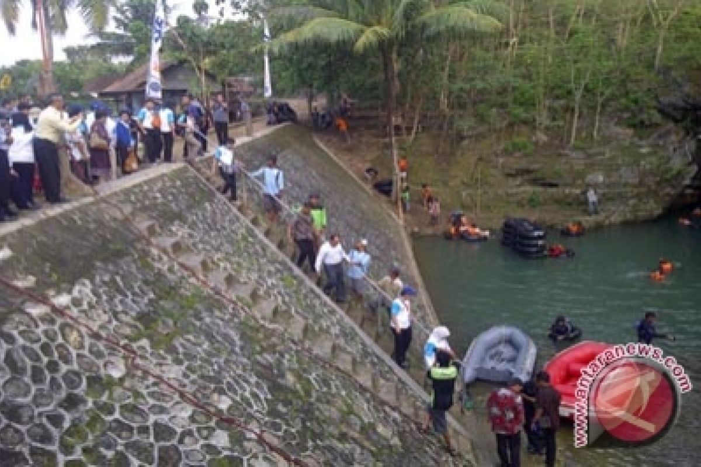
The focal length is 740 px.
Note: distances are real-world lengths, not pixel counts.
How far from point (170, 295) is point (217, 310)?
765 millimetres

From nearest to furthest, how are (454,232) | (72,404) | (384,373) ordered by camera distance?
(72,404)
(384,373)
(454,232)

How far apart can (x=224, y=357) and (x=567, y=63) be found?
25.4 meters

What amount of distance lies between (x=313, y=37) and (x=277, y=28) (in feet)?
21.5

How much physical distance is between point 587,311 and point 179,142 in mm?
11946

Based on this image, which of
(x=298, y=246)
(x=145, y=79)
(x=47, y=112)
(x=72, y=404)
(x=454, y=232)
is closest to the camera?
(x=72, y=404)

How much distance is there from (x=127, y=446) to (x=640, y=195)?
26.8 metres

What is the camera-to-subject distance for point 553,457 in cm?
1099

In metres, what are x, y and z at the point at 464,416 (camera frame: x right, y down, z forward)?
(1.95, 3.12, 12.64)

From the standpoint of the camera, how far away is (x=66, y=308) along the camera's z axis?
848 cm

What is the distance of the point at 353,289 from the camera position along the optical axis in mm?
14672

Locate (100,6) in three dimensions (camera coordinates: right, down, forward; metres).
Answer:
(-8.88, -8.09, 26.36)

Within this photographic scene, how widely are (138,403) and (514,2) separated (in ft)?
105

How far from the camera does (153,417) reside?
25.6ft

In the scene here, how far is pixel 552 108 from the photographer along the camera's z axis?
31.0m

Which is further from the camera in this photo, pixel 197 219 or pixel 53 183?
pixel 197 219

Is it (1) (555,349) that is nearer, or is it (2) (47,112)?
(2) (47,112)

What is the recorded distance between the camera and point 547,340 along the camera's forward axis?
56.1ft

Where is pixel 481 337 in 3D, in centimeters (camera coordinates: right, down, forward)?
(274, 219, 1556)

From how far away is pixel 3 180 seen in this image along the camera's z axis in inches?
379

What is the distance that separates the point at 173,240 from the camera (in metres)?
11.9

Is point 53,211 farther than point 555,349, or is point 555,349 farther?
point 555,349

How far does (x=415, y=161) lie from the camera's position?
30.8m
